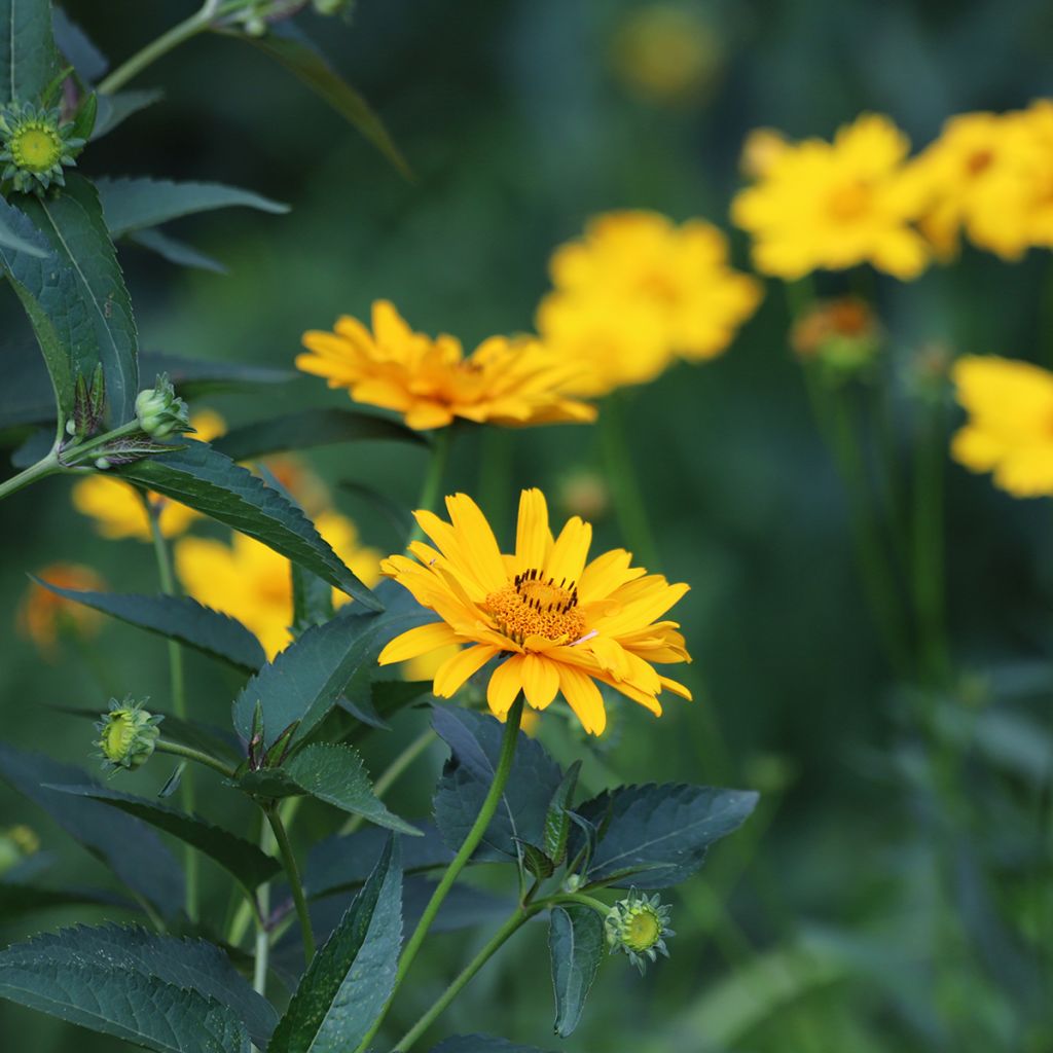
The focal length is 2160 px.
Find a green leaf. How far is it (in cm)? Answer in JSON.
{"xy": [244, 509], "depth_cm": 41.6}
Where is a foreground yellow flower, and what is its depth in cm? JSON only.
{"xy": [537, 612], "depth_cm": 44.9}
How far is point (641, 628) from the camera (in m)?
0.43
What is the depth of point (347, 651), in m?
0.43
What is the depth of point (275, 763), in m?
0.41
